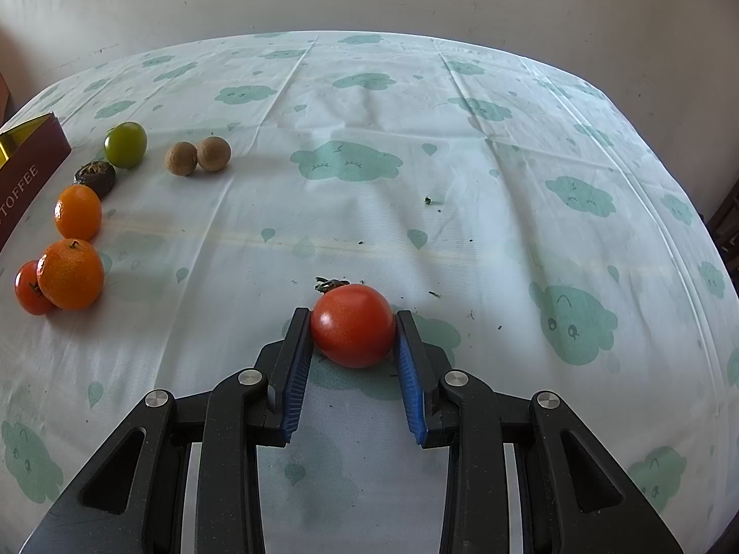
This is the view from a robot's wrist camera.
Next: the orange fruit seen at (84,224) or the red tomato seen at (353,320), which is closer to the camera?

the red tomato

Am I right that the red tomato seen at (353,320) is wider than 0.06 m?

no

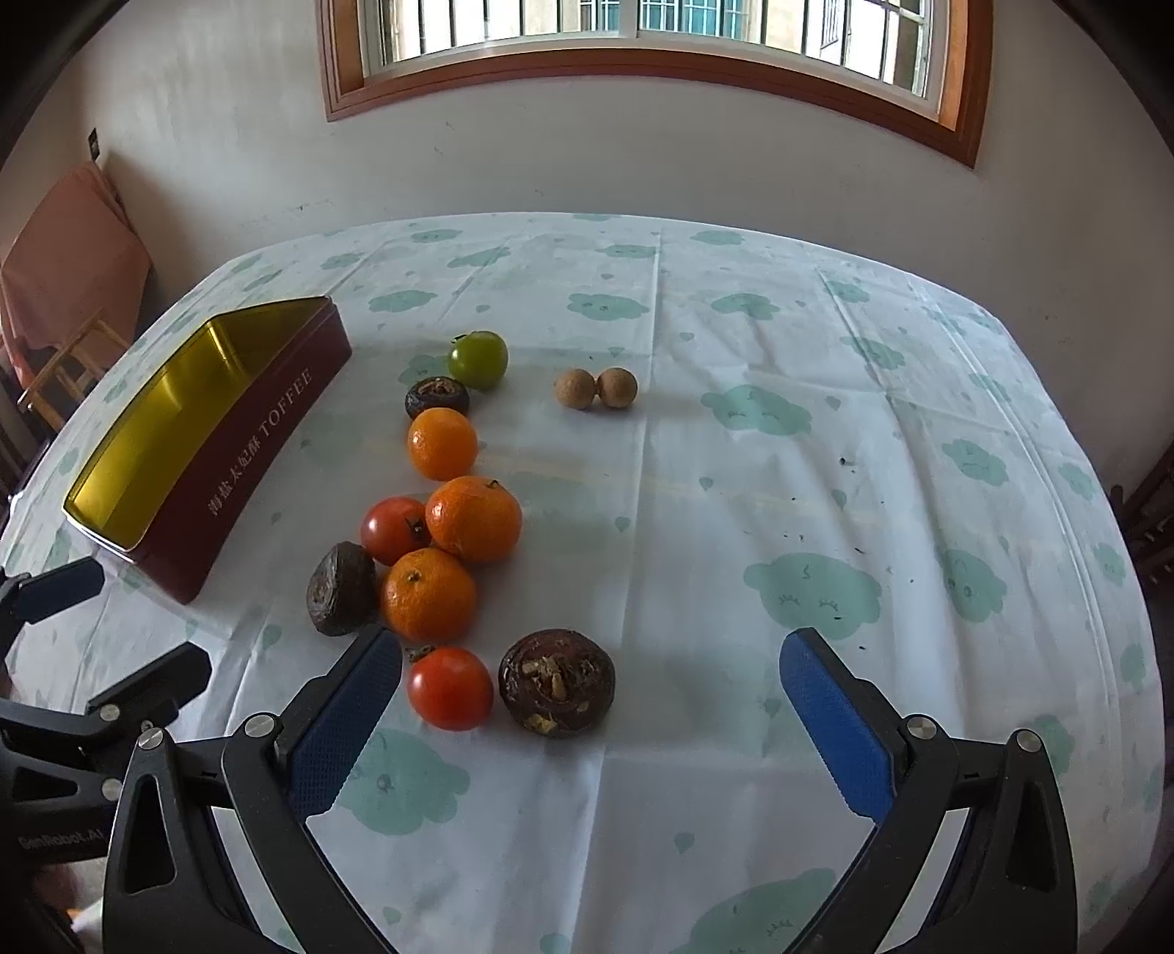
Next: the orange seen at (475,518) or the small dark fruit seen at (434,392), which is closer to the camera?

the orange

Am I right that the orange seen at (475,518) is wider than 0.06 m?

no

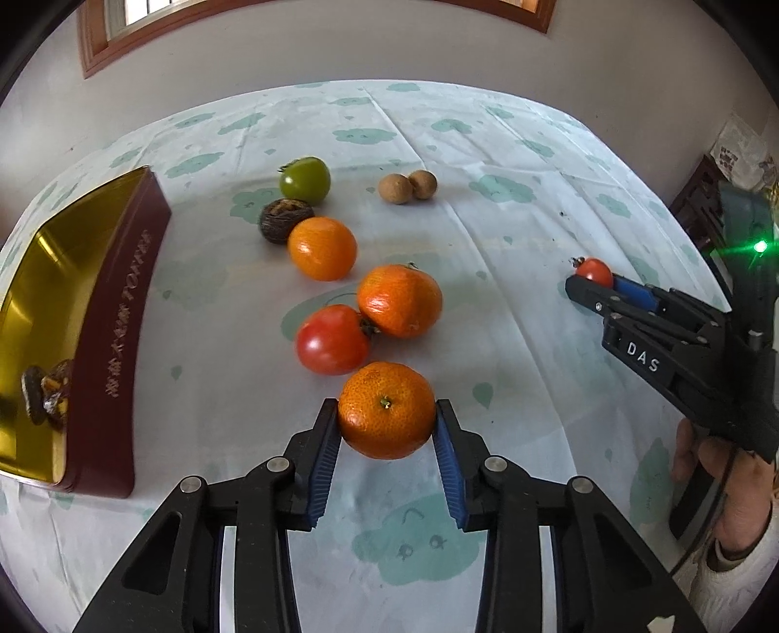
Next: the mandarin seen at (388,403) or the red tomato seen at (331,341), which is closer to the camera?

the mandarin

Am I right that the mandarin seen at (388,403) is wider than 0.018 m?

yes

